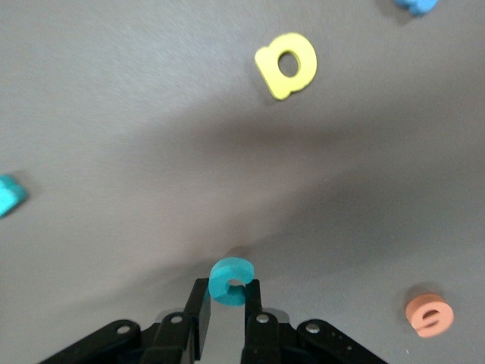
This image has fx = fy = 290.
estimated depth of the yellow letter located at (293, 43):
0.130 meters
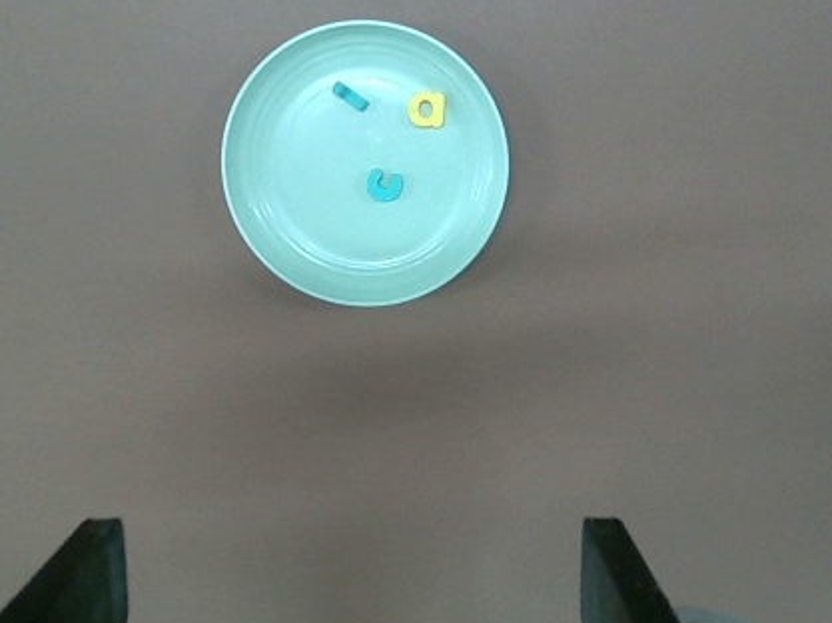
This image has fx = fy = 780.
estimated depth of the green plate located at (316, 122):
0.543 meters
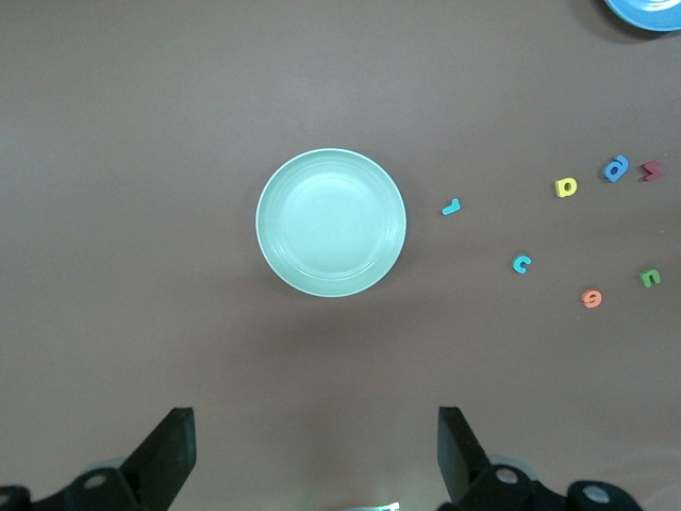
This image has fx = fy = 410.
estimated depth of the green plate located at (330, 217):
0.559 meters
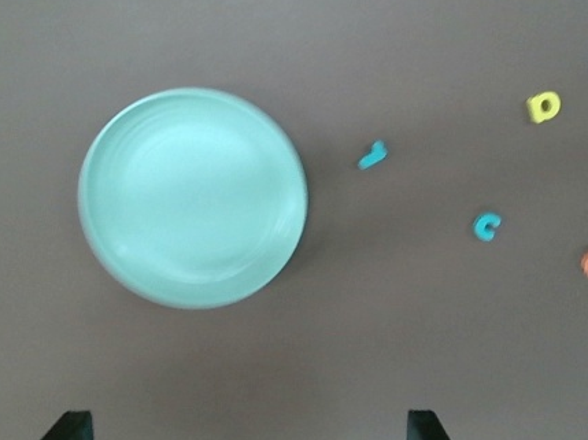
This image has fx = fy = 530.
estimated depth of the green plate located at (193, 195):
0.484 meters
